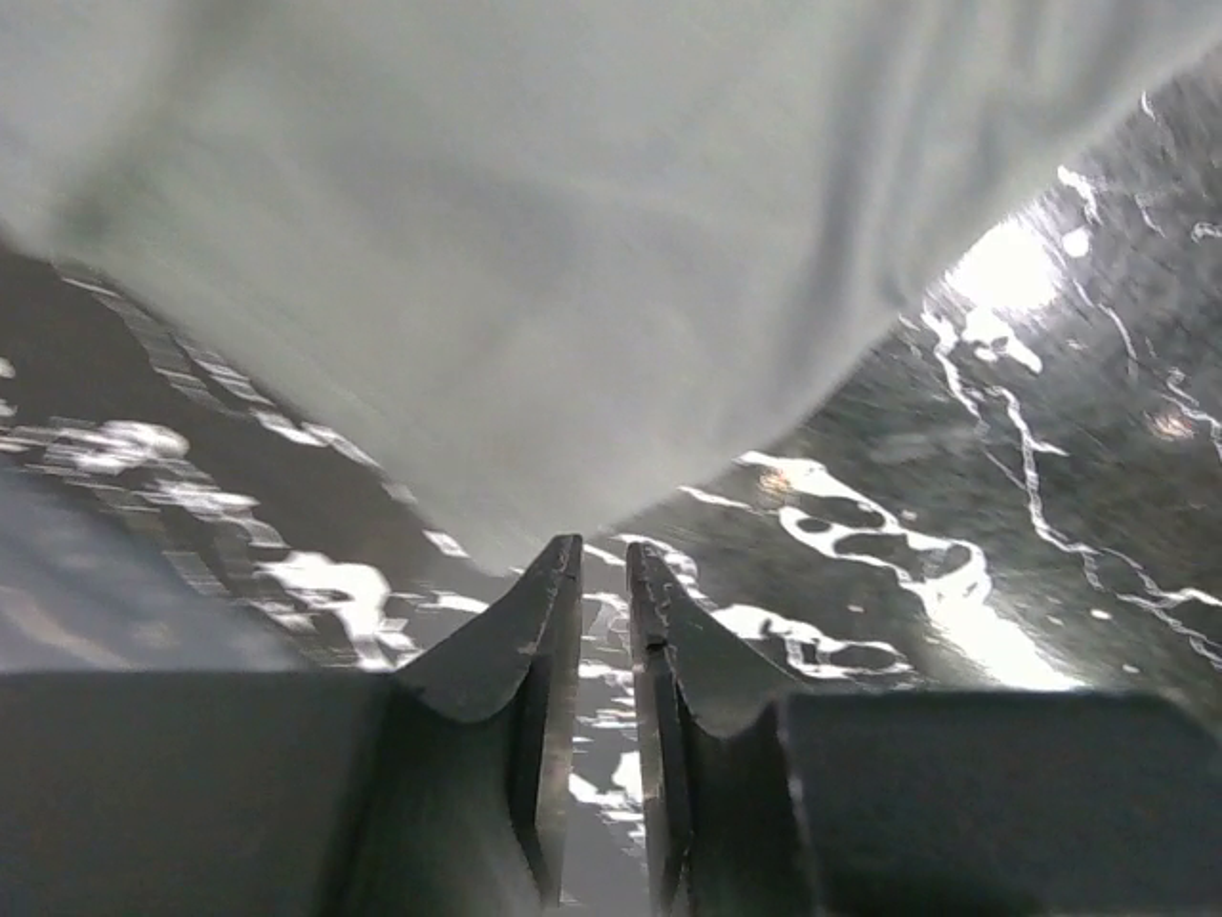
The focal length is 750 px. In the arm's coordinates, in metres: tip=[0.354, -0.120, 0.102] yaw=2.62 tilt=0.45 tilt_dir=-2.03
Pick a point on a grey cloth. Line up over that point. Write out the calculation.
Grey cloth: at (562, 249)
Where the gripper would land: (617, 412)
Gap right in the image ≈ -0.016 m
Gap up in the image ≈ 0.050 m
Image right, in the arm's axes = (cos(yaw), sin(yaw)) = (cos(2.62), sin(2.62)) = (-0.867, 0.498)
Image up, in the arm's axes = (-sin(yaw), cos(yaw)) = (-0.498, -0.867)
Move = gap right · image right + gap up · image up = -0.016 · (-0.867, 0.498) + 0.050 · (-0.498, -0.867) = (-0.011, -0.051) m
Goal = tip + move = (0.354, -0.120) + (-0.011, -0.051) = (0.343, -0.171) m
Length of the move = √((-0.011)² + (-0.051)²) = 0.052 m
Lined up to begin with (within 0.02 m)? 0.052 ≥ 0.02, so no
